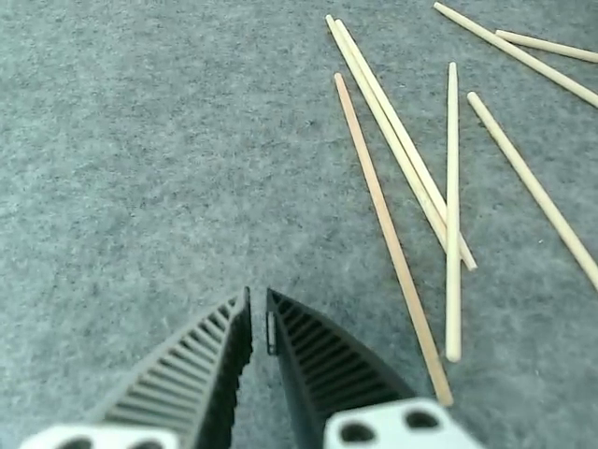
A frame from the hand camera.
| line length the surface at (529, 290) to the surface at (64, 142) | 24.7 cm. |
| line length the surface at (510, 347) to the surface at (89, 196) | 20.8 cm. |
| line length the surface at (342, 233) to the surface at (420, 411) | 13.3 cm. |
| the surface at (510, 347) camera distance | 18.0 cm. |
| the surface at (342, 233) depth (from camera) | 20.7 cm. |
